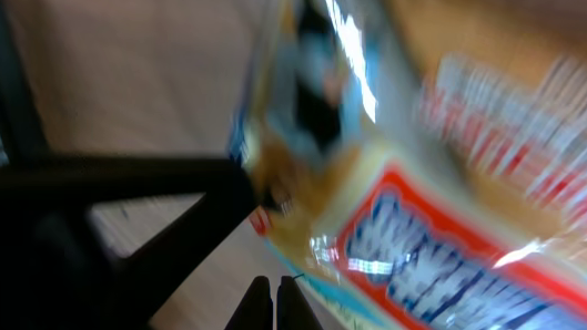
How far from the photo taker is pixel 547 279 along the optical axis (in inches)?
4.24

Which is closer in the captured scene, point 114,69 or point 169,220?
point 114,69

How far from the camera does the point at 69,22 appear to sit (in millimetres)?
283

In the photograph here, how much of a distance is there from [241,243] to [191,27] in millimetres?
131

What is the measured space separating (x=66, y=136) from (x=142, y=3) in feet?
0.815

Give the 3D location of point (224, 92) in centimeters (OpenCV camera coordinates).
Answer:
(-3.7, -3.9, 18.8)

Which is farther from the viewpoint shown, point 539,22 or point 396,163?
point 396,163

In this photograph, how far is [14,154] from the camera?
1.445 feet

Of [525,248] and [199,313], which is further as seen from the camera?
[199,313]

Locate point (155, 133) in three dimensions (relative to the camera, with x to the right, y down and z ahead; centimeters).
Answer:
(-9.8, -2.3, 25.0)

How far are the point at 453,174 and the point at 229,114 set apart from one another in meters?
0.119

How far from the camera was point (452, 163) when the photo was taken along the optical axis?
0.370 ft

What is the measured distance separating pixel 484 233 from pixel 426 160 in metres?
0.028

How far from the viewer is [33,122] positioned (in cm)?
43.6

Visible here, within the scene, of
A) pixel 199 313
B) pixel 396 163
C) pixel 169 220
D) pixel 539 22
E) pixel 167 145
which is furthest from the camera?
pixel 199 313

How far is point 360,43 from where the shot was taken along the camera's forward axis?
0.120 metres

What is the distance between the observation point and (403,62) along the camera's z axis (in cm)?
11.5

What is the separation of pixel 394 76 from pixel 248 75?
80mm

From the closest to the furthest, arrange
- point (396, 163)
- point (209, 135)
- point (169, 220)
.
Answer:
point (396, 163)
point (209, 135)
point (169, 220)

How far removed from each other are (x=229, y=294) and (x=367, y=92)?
197mm

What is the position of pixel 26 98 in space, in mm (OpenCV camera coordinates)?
(-330, -83, 422)

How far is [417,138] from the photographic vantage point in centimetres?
11.6

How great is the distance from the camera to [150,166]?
0.375 ft
